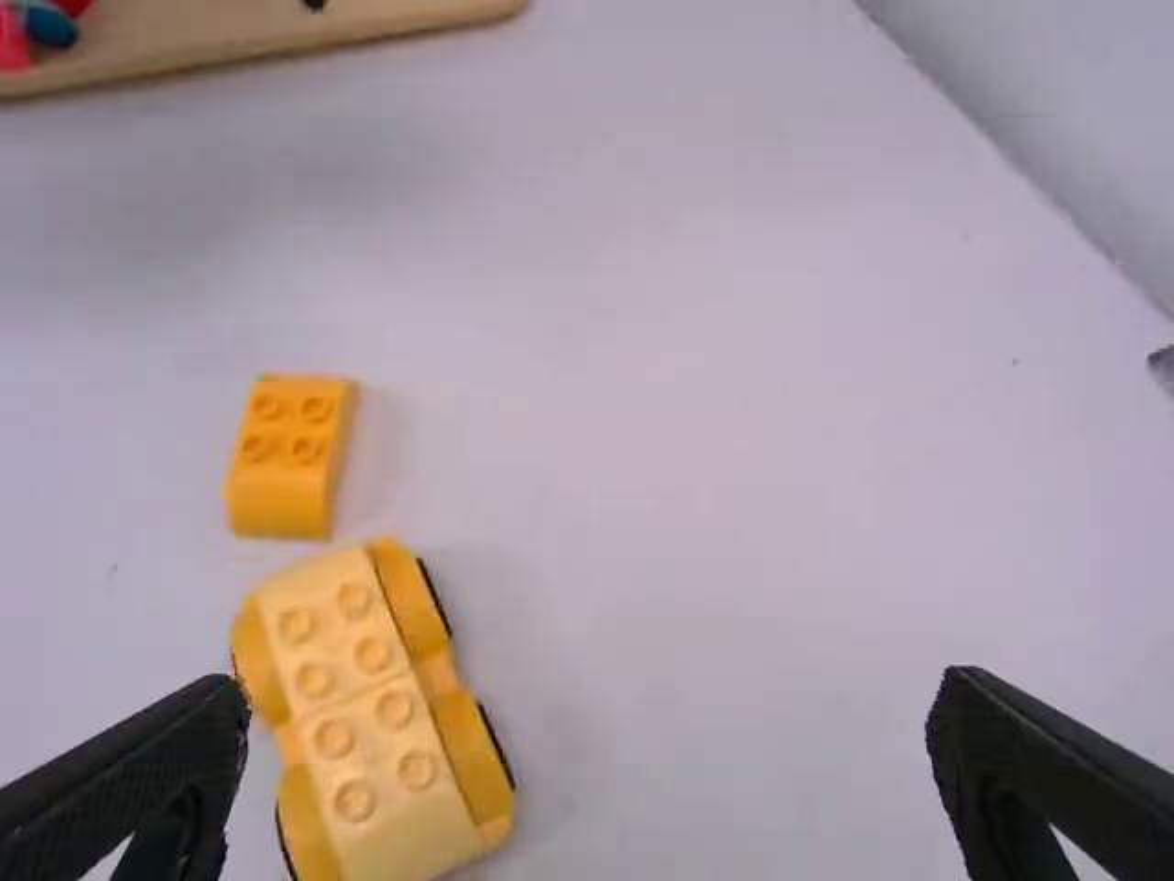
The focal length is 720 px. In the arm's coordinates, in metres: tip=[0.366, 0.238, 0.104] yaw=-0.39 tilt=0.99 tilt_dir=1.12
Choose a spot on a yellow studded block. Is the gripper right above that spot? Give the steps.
Yellow studded block: pixel (296, 430)
Where the gripper would land: (553, 801)
Gap right in the picture ≈ -0.091 m
Gap up in the picture ≈ 0.112 m
Picture right, in the arm's axes = (cos(yaw), sin(yaw)) = (cos(-0.39), sin(-0.39)) = (0.925, -0.380)
Picture up, in the arm's axes = (-sin(yaw), cos(yaw)) = (0.380, 0.925)
Move = gap right * picture right + gap up * picture up = -0.091 * (0.925, -0.380) + 0.112 * (0.380, 0.925) = (-0.042, 0.138) m
Target = tip + move = (0.366, 0.238) + (-0.042, 0.138) = (0.324, 0.376) m
Length of the move = sqrt((-0.042)^2 + 0.138^2) = 0.144 m
Lined up (within 0.02 m)? 0.144 >= 0.02, so no
